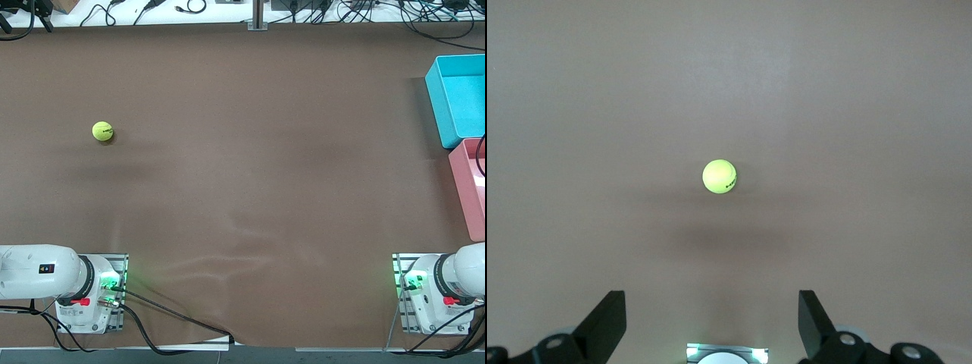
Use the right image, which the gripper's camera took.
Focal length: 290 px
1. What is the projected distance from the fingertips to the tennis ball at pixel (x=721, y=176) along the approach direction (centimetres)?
Counting only the direction the gripper points, the tennis ball at pixel (x=721, y=176) is ahead of the jaw tips by 39.0 cm.
